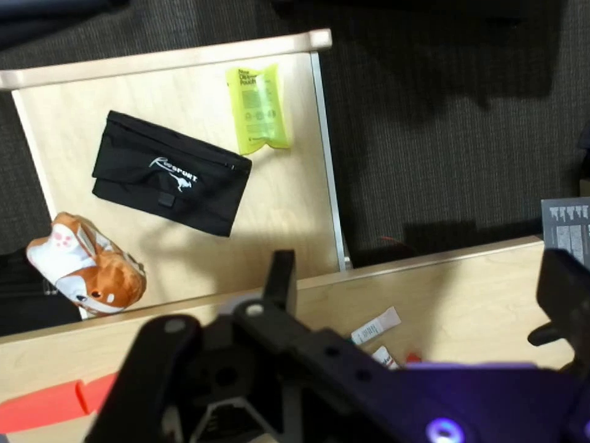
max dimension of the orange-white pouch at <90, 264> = 0.122 metres
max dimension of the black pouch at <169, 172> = 0.168 metres
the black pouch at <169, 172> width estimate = 0.102 metres
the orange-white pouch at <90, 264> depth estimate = 0.524 metres
